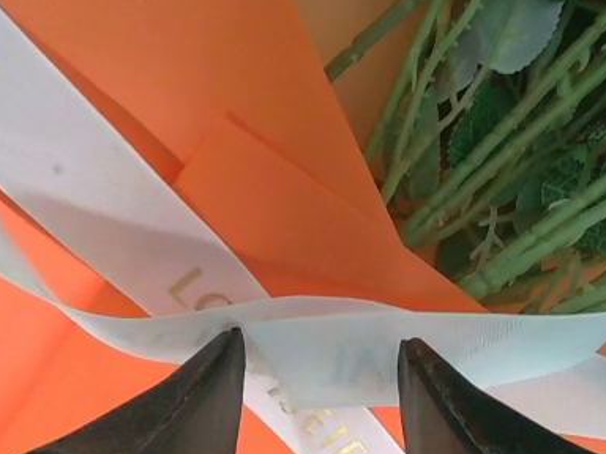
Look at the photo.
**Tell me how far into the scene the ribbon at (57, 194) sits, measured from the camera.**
12.7 cm

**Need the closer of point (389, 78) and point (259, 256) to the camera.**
point (259, 256)

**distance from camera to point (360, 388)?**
15.4 cm

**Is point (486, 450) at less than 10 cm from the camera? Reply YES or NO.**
YES

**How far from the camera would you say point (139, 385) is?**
15.4 cm

